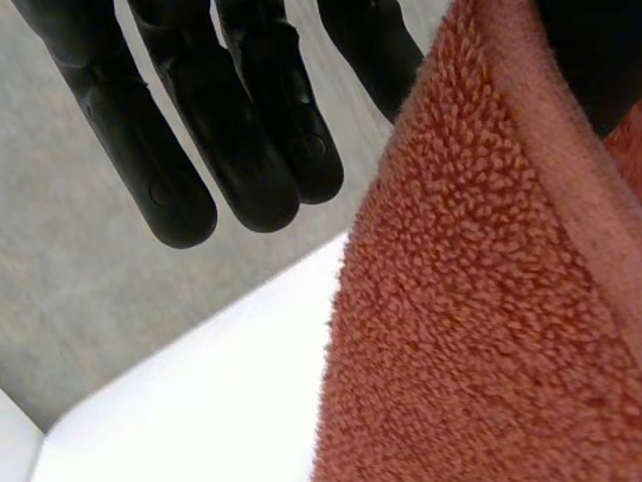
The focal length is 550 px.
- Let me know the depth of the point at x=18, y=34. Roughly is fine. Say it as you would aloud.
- Fifty-nine centimetres
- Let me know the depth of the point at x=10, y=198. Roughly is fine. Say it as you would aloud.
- Sixty-three centimetres
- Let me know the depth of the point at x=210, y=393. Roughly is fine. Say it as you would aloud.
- Fifty-five centimetres
